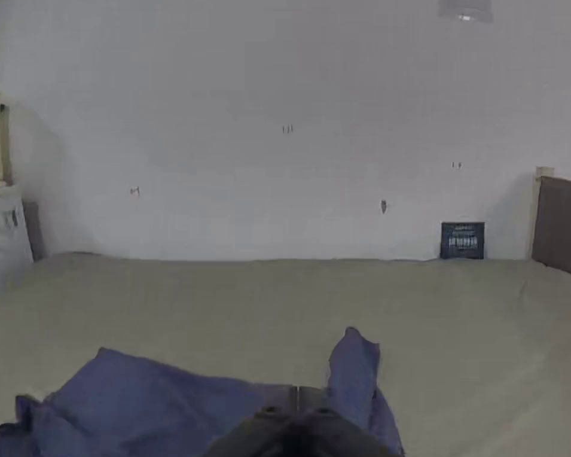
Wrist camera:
Operator: What depth would a depth sensor at the camera report for the surface at (x=263, y=66) in centimeters?
Robot: The distance from the camera to the surface at (x=263, y=66) is 113.6 centimeters.
Operator: Estimate the extra distance from the camera to the surface at (x=75, y=60) compared with the surface at (x=401, y=422). [centimeters]
Robot: From the viewpoint, the surface at (x=75, y=60) is farther than the surface at (x=401, y=422) by approximately 81.0 centimeters.
Operator: Quick check: how far is the surface at (x=292, y=4) from the surface at (x=176, y=311) in centimeters?
Robot: The distance separating the surface at (x=292, y=4) and the surface at (x=176, y=311) is roughly 109.4 centimeters.
Operator: Work out which of the surface at (x=311, y=142) and the surface at (x=163, y=258) is closer to the camera.
Robot: Between the surface at (x=163, y=258) and the surface at (x=311, y=142), the nearer to the camera turns out to be the surface at (x=311, y=142).
Operator: How far off is the surface at (x=176, y=311) from whoever took this picture in centimeters?
Robot: From the lens, the surface at (x=176, y=311) is about 81.3 centimeters away.
Operator: Depth reading at the surface at (x=292, y=4) in centimeters?
Robot: Measured from the camera, the surface at (x=292, y=4) is 106.6 centimeters away.
